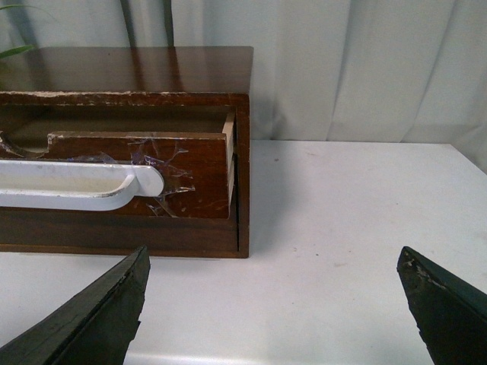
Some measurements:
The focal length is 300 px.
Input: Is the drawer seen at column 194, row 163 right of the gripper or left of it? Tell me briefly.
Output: Left, judging by the image.
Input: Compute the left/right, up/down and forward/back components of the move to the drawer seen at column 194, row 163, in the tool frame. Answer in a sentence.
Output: The gripper should go 0.048 m left, 0.036 m down and 0.142 m forward.
